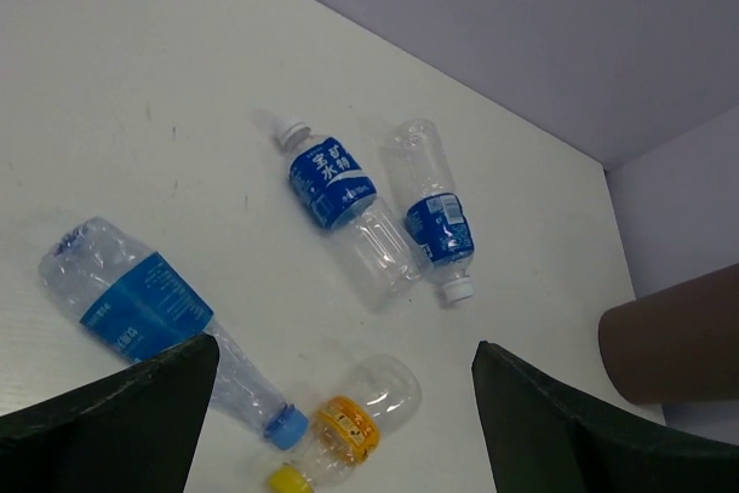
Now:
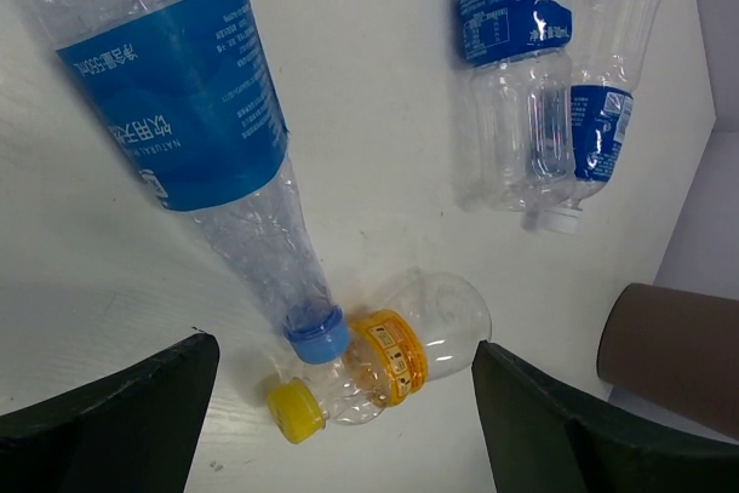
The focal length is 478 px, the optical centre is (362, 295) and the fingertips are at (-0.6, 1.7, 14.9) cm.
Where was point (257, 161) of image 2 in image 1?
[186, 328]
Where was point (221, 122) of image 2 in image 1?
[160, 318]
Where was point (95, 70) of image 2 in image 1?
[96, 321]
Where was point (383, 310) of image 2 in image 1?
[333, 398]
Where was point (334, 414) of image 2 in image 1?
[318, 479]
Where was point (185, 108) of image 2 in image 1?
[140, 318]
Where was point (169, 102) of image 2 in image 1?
[131, 319]
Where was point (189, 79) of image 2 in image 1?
[137, 305]
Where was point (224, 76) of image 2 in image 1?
[154, 297]
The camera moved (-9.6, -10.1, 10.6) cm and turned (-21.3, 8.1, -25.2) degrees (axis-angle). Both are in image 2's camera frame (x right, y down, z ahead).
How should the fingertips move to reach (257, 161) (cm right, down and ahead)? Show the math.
Same point in image 1: (186, 328)
Lens distortion: small
Without the rotation = (186, 328) rotated by (21.3, -8.1, 25.2) degrees = (134, 38)
Parallax in x = 134 - 257 = -123 px
Pixels from centre = 134 - 362 = -228 px
Depth = (focal length · move right - pixels from centre · move ahead) / parallax = (478 · (-9.6) - (-228) · 10.6) / (-123) = (-4588.8 - (-2416.8)) / (-123) = -2172 / (-123) = 17.7 cm
Right of the camera = (x - centre x) · depth / focal length = (257 - 362) · 17.7 / 478 = -3.9 cm
Down from the camera = (y - centre y) · depth / focal length = (161 - 295) · 17.7 / 478 = -5.0 cm
From the fingertips = (right, down, depth) - fingertips = (-3.9, -5.0, 17.7) - (-0.6, 1.7, 14.9) = (-3.3, -6.7, 2.8) cm
If I closed now, would that point be between the fingertips? no
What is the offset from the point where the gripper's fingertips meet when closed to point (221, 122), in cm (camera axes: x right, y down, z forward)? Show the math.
Same point in image 1: (160, 318)
Lens distortion: small
Without the rotation = (160, 318) rotated by (21.3, -8.1, 25.2) degrees = (106, 11)
Parallax in x = 106 - 221 = -115 px
Pixels from centre = 106 - 362 = -256 px
Depth = (focal length · move right - pixels from centre · move ahead) / parallax = (478 · (-9.6) - (-256) · 10.6) / (-115) = (-4588.8 - (-2713.6)) / (-115) = -1875.2 / (-115) = 16.3 cm
Right of the camera = (x - centre x) · depth / focal length = (221 - 362) · 16.3 / 478 = -4.8 cm
Down from the camera = (y - centre y) · depth / focal length = (122 - 295) · 16.3 / 478 = -5.9 cm
From the fingertips = (right, down, depth) - fingertips = (-4.8, -5.9, 16.3) - (-0.6, 1.7, 14.9) = (-4.2, -7.6, 1.4) cm
If I closed now, would that point be between the fingertips? no
